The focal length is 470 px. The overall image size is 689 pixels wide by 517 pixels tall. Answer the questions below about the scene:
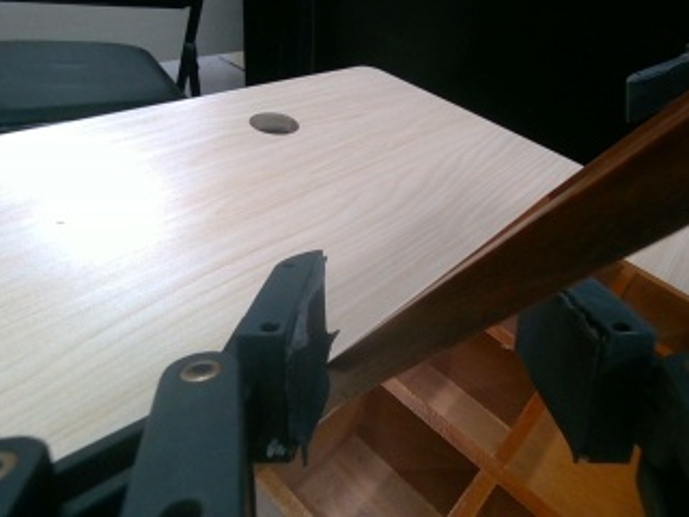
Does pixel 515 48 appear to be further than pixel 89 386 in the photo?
Yes

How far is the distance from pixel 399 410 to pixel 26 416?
0.170 metres

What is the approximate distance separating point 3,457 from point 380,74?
660 millimetres

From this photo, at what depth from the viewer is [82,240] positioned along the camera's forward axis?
314mm

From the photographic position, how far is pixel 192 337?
0.268 m

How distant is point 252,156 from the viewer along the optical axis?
1.401 feet

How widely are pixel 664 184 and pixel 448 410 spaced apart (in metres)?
0.223

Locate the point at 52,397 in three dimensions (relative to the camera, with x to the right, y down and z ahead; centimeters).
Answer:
(-13.8, 6.6, 23.0)

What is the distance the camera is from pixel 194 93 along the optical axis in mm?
1089

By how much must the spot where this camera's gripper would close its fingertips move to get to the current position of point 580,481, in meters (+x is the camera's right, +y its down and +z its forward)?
(0.103, 0.107, 0.118)

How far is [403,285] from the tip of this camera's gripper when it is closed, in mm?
214

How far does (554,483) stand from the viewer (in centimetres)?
22.8

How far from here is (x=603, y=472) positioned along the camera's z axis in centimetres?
23.6

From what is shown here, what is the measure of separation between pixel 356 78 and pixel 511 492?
1.841ft

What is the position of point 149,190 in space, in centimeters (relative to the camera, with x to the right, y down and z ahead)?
(-14.7, -5.2, 36.5)

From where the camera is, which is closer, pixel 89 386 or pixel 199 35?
pixel 89 386

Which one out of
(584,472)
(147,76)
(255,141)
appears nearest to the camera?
(584,472)

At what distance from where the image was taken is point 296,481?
21.3 centimetres

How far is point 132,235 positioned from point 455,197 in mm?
269

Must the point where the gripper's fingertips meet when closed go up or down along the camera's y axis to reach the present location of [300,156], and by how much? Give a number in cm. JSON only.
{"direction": "up", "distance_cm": 10.3}

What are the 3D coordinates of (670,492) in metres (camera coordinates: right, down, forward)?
(0.043, 0.030, 0.058)

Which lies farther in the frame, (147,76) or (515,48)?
(147,76)

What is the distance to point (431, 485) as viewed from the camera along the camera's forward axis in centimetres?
20.4

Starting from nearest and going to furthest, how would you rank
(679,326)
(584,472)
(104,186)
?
(584,472), (679,326), (104,186)

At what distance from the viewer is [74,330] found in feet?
0.854

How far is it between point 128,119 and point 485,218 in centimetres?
33.9

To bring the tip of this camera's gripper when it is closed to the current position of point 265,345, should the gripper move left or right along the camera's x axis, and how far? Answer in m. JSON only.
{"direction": "left", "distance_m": 0.029}
